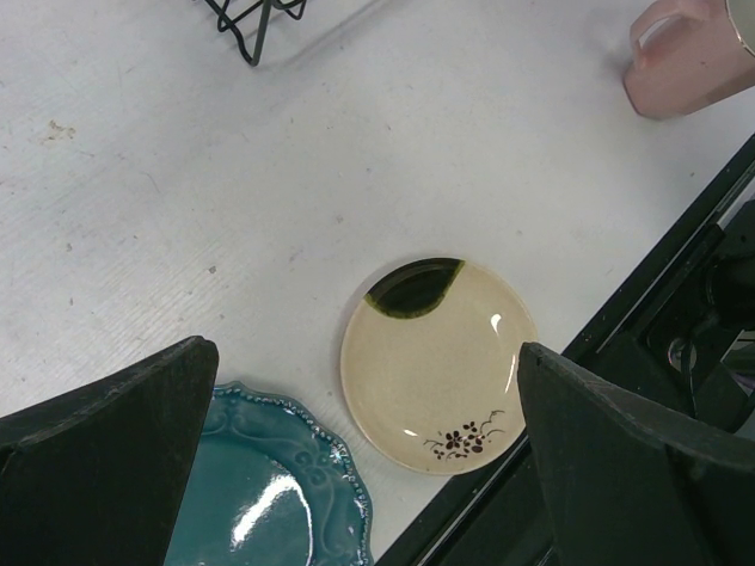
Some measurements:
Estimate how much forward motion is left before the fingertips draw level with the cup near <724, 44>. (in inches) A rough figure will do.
The cup near <724, 44> is 11 inches ahead.
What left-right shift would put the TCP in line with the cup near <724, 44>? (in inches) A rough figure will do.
9 inches to the right, roughly.
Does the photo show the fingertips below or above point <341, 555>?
In the photo, the fingertips are above point <341, 555>.
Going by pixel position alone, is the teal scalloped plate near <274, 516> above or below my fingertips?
The teal scalloped plate near <274, 516> appears below the fingertips in the photo.
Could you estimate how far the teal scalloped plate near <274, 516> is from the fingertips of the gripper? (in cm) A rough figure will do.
Distance is 23 centimetres.
